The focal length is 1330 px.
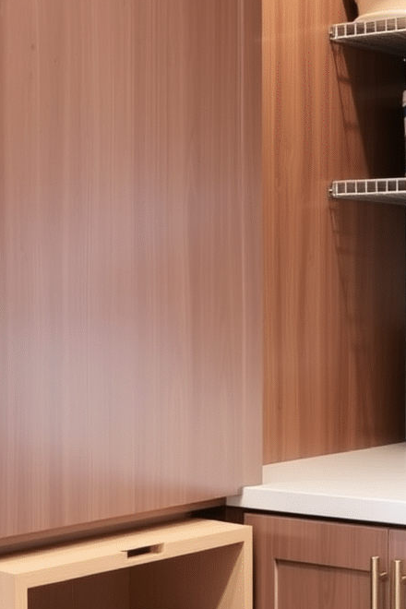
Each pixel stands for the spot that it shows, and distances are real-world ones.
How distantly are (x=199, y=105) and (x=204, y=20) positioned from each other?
0.14 m

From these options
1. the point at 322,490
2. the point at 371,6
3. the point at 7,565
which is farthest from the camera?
the point at 371,6

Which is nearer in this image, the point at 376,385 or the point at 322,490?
the point at 322,490

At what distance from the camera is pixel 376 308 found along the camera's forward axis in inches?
109

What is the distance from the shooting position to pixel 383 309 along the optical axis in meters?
2.78

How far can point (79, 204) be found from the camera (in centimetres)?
192

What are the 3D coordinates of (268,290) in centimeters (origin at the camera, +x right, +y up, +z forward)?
(12, 3, 243)

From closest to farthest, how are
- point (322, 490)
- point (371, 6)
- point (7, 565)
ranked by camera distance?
point (7, 565) → point (322, 490) → point (371, 6)

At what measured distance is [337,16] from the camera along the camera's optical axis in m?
2.63

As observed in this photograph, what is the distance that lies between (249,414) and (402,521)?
0.35 meters

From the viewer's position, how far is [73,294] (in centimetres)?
191

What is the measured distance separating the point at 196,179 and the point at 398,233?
0.82 metres

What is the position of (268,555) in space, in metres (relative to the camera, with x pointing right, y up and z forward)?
(0.11, -0.41, 2.17)

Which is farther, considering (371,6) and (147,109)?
(371,6)

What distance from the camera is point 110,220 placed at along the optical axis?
77.4 inches

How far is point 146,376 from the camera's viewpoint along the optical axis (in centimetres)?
202

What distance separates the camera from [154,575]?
2.31 metres

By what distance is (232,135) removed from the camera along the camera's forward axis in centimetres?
220

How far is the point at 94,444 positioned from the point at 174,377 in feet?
0.66

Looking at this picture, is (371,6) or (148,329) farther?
(371,6)

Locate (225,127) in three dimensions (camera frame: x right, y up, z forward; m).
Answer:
(0.04, 0.29, 2.18)

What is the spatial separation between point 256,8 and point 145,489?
0.83 metres

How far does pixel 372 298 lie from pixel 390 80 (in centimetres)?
47
